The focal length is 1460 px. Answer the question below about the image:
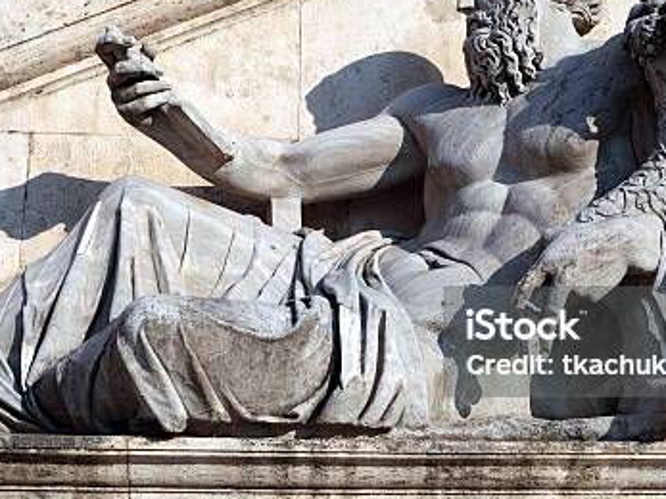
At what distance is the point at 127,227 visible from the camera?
5119mm

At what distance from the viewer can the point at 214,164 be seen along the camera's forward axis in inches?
227

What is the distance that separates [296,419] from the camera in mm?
4500

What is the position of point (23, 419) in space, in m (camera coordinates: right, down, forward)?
(-0.99, 0.54, 4.69)

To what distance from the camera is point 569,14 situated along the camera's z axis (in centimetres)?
602

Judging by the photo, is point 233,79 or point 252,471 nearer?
point 252,471

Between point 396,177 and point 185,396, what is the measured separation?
1.86 meters

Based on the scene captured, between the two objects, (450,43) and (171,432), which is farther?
(450,43)

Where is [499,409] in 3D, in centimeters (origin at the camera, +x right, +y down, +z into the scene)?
(56, 53, 490)

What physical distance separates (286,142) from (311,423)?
179 cm

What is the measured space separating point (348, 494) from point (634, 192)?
154 cm

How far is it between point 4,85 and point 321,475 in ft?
9.02

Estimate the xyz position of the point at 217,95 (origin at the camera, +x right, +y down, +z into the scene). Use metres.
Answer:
(-0.51, -0.69, 6.49)

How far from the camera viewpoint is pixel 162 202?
527 cm

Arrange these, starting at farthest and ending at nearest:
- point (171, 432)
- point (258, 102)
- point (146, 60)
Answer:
point (258, 102), point (146, 60), point (171, 432)

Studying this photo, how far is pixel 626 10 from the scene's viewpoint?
6.79 m

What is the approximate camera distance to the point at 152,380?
440cm

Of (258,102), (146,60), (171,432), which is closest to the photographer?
(171,432)

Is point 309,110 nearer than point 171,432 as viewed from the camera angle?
No

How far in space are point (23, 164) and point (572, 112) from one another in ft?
7.72

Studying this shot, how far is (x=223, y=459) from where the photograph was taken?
4402 mm

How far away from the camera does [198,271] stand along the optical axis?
5.20 meters

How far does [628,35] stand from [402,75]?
4.59ft
